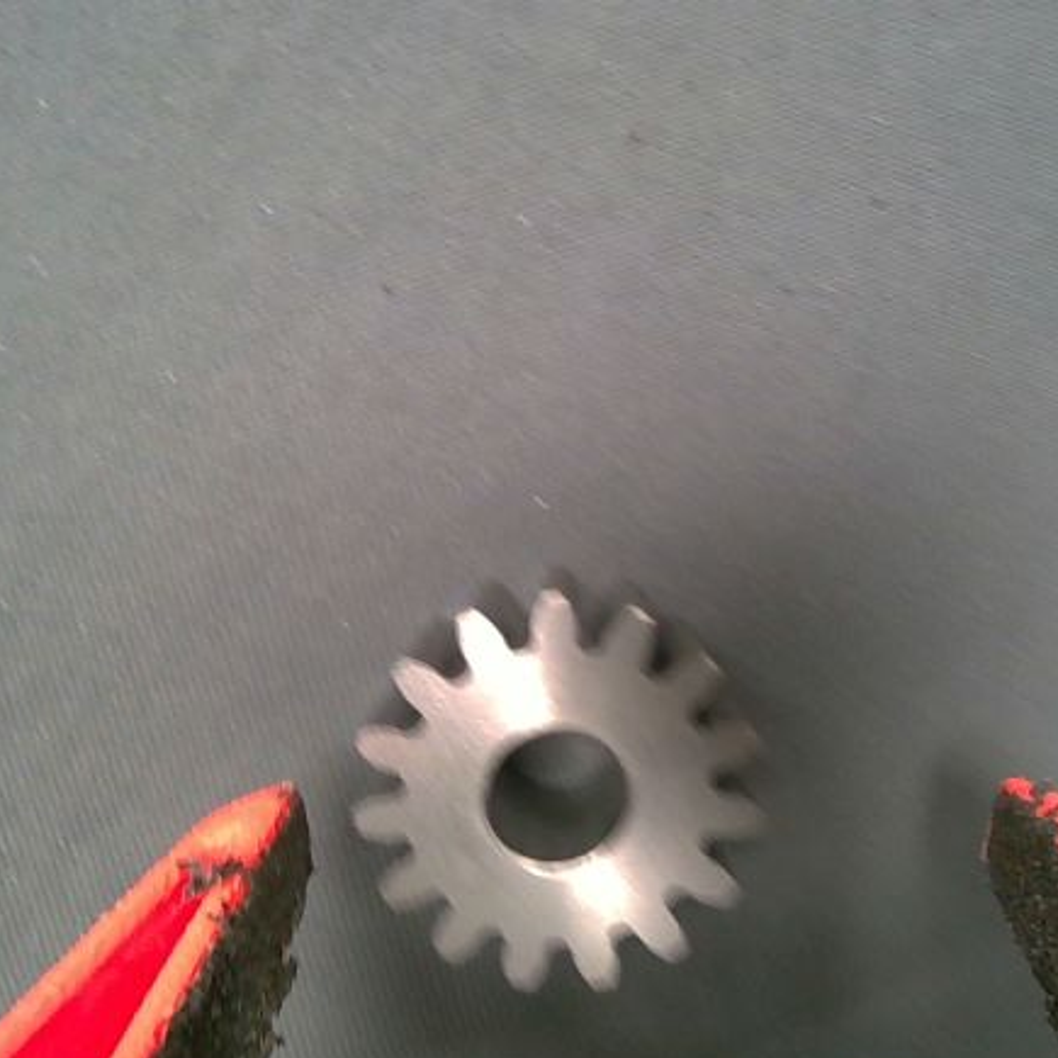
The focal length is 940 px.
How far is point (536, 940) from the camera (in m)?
0.10
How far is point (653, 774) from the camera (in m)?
0.10
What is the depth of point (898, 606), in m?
0.12
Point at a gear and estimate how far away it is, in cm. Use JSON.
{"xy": [548, 687], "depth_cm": 9.5}
